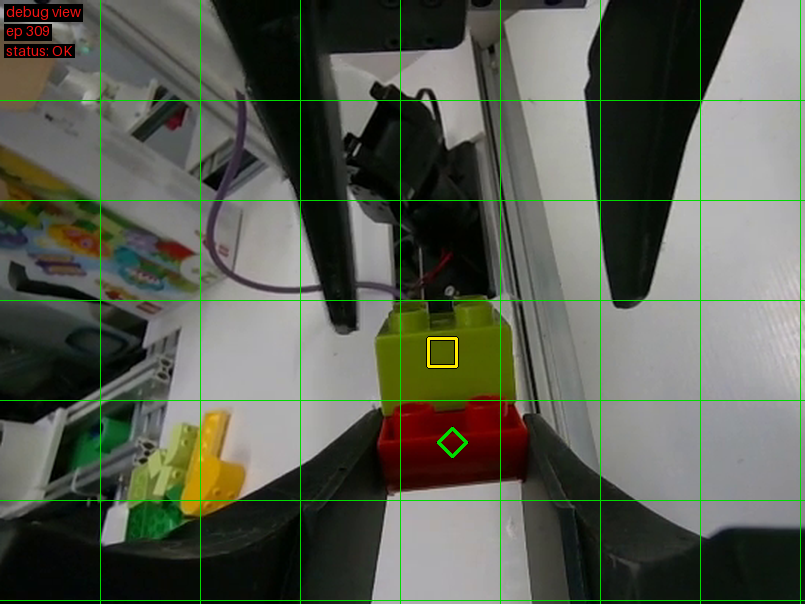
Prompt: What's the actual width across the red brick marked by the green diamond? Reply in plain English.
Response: A grasp on the red brick marked by the green diamond requires a jaw opening of about 17 millimetres.

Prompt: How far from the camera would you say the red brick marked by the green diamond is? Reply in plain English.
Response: The red brick marked by the green diamond appears at a camera distance of 124 millimetres.

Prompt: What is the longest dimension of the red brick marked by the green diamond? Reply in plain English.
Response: Physically, the red brick marked by the green diamond is about 32 millimetres in length.

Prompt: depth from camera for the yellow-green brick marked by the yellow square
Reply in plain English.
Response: The yellow-green brick marked by the yellow square lies at roughly 134 millimetres from the camera.

